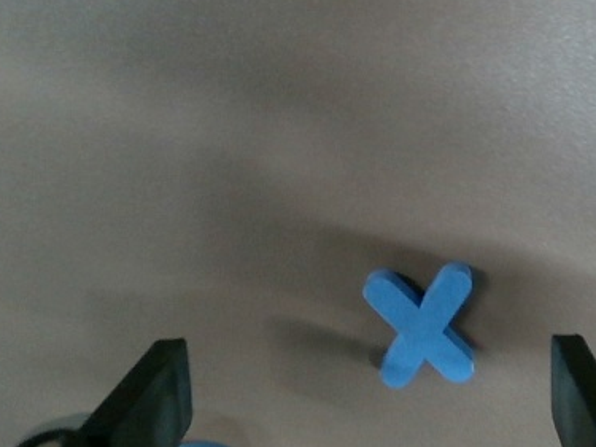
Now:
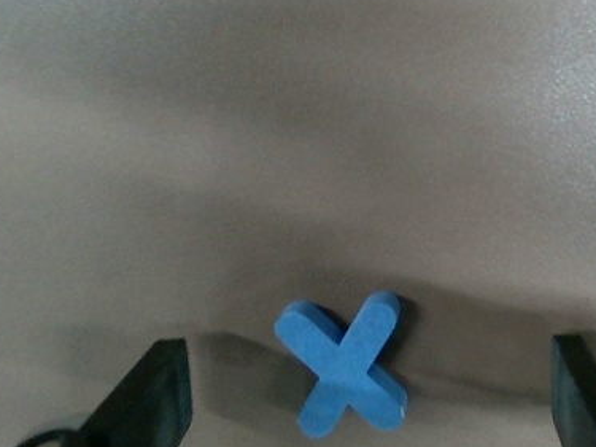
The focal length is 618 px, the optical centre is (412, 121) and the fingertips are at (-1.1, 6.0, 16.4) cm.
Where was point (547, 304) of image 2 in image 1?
out of view
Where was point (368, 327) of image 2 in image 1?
[446, 291]
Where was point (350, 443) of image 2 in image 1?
[425, 392]
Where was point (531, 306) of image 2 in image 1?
[586, 275]
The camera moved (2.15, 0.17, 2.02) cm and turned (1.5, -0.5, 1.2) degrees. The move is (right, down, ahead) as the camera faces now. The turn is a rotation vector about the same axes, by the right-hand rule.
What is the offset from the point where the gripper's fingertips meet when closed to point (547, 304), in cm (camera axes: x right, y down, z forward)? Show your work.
Same point in image 1: out of view, so can't triangulate
Depth ≈ 14.5 cm
Right of the camera = (x - centre x) × depth / focal length = (547 - 412) × 14.5 / 618 = 3.2 cm
Down from the camera = (y - centre y) × depth / focal length = (304 - 121) × 14.5 / 618 = 4.3 cm
From the fingertips = (right, down, depth) - fingertips = (3.2, 4.3, 14.5) - (-1.1, 6.0, 16.4) = (4.3, -1.7, -1.9) cm
Is that point where the fingertips would close? no
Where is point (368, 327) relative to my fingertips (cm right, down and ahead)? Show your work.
Same point in image 1: (446, 291)
Lens distortion: small
Without the rotation = (446, 291) rotated by (-1.5, 0.5, -1.2) degrees = (455, 308)
Parallax in x = 455 - 368 = 87 px
Pixels from centre = 455 - 412 = 43 px
Depth = (focal length × move right - pixels from centre × move ahead) / parallax = (618 × 2.15 - 43 × 2.02) / 87 = (1328.7 - 86.86) / 87 = 1241.84 / 87 = 14.3 cm
Right of the camera = (x - centre x) × depth / focal length = (368 - 412) × 14.3 / 618 = -1.0 cm
Down from the camera = (y - centre y) × depth / focal length = (327 - 121) × 14.3 / 618 = 4.8 cm
From the fingertips = (right, down, depth) - fingertips = (-1.0, 4.8, 14.3) - (-1.1, 6.0, 16.4) = (0.1, -1.2, -2.1) cm
Is that point where the fingertips would close? maybe
